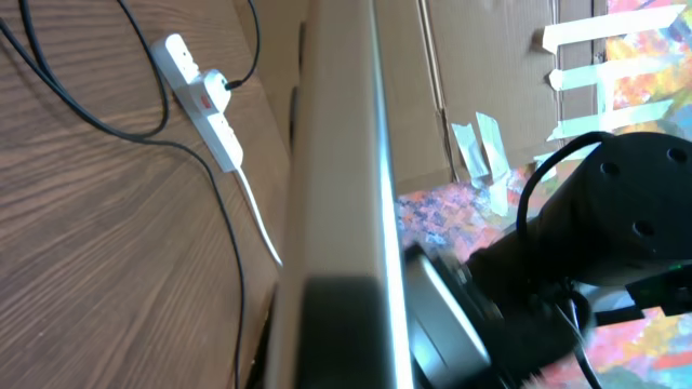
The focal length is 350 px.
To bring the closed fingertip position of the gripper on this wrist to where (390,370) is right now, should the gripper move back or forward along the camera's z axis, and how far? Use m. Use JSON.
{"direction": "back", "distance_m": 0.050}

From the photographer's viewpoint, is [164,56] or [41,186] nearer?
[41,186]

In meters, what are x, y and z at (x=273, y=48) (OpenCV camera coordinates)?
(-0.186, -0.369, 0.879)

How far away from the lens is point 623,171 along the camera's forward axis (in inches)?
5.84

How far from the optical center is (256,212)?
0.628 metres

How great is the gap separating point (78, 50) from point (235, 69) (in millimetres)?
425

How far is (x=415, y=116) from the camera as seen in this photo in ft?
3.113

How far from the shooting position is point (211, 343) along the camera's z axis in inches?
16.28

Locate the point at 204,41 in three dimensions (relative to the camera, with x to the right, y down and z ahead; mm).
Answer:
(-248, -268, 609)

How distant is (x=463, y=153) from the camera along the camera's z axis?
1000 millimetres

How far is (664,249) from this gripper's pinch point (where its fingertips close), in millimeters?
131

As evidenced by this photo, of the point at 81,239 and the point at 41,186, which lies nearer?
the point at 41,186

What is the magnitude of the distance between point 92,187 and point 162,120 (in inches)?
5.97

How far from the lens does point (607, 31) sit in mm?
877

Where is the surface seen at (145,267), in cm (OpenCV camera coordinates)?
(-19.6, 7.0, 33.9)

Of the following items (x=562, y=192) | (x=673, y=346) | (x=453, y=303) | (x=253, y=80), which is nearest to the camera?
(x=453, y=303)

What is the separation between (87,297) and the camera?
269mm

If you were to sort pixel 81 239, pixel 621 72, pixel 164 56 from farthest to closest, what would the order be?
pixel 621 72 → pixel 164 56 → pixel 81 239

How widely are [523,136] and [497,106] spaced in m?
0.124

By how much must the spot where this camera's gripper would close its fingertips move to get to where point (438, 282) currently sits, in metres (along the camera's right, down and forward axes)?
(0.035, -0.001, 0.036)

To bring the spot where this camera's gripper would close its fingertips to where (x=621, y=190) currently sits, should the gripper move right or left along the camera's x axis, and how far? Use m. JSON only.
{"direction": "right", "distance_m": 0.116}

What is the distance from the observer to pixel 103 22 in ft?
1.198

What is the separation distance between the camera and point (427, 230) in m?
1.098

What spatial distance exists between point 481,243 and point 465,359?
1071mm

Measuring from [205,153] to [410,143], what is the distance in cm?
60.7

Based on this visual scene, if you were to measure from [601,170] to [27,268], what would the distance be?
1.112 feet

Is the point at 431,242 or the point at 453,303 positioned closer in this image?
the point at 453,303
